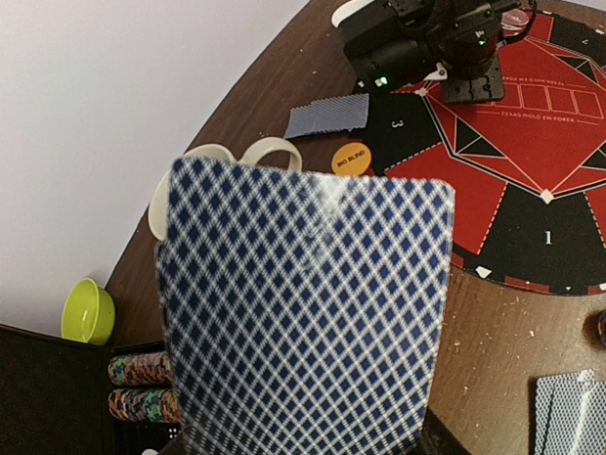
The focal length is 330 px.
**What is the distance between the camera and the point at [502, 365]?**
22 cm.

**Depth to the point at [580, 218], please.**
24 cm.

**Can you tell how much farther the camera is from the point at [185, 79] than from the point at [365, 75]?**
27 cm.

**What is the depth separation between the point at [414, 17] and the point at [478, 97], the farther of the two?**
9 cm.

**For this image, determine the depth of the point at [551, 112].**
30 cm.

